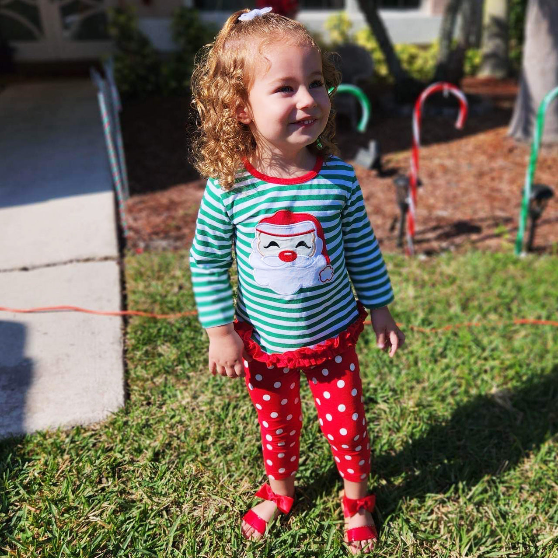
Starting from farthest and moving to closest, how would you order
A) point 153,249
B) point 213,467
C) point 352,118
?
point 352,118
point 153,249
point 213,467

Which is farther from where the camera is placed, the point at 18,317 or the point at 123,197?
the point at 123,197

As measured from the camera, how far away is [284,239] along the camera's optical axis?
1.73m

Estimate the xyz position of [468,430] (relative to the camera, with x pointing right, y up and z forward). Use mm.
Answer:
(916, -732, 2764)

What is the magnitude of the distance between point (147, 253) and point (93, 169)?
2.19 meters

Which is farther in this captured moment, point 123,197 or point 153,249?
point 123,197

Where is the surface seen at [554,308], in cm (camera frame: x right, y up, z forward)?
(182, -19, 376)

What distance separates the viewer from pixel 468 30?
8.54 m

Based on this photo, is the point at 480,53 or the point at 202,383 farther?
the point at 480,53

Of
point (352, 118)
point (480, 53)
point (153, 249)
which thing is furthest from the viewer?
point (480, 53)

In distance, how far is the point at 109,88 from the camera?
716cm

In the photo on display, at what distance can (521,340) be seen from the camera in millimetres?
3430

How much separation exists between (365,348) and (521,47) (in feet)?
35.2

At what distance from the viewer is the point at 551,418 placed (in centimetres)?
284

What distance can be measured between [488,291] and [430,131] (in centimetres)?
437

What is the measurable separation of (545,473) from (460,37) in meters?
7.63

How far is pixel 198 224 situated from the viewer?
69.8 inches

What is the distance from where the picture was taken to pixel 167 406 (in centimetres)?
279

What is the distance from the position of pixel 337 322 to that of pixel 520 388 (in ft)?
5.28

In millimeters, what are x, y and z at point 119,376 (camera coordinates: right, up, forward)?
(-815, -499, 2916)

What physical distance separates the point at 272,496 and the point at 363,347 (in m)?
1.26

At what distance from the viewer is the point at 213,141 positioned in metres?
1.77

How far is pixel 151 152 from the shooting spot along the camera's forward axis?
22.9ft
